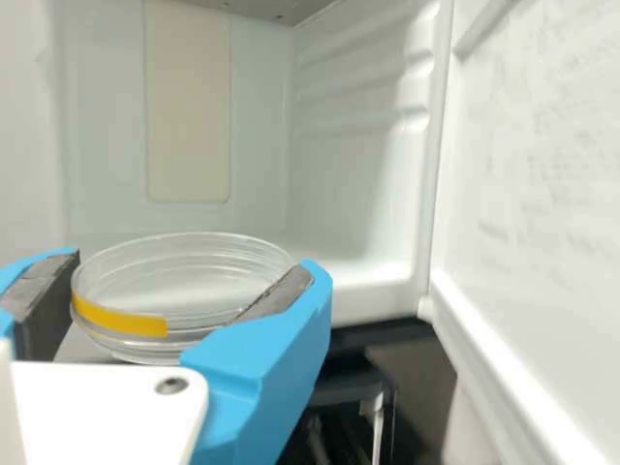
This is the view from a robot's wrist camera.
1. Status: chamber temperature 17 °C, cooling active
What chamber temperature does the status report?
The chamber temperature is 17 °C.
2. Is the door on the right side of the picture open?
Yes, it's open
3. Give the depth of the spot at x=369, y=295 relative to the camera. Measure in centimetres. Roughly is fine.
36cm
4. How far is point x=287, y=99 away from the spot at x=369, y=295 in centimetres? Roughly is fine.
34cm
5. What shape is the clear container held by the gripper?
Round and shallow
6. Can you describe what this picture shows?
A gripper with blue fingers holds a clear dish with a yellow strip on its side in front of an open, empty white compartment.
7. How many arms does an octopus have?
Eight arms
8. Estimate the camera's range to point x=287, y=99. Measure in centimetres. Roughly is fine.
59cm
